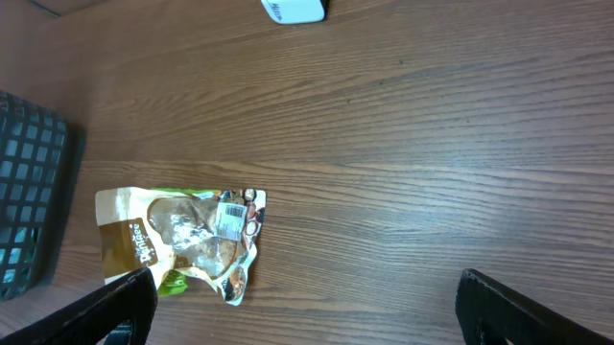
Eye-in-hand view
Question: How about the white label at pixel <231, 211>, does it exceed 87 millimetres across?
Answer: nope

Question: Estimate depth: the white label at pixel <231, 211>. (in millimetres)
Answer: 435 millimetres

